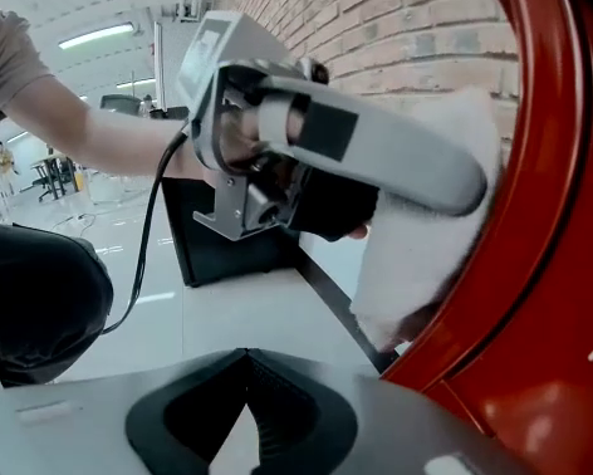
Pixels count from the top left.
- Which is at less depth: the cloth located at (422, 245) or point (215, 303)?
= cloth located at (422, 245)
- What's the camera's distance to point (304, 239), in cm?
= 60.9
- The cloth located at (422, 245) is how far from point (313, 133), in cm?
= 7.7
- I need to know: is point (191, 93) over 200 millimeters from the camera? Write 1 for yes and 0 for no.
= 0
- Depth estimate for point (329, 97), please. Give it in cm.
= 8.3
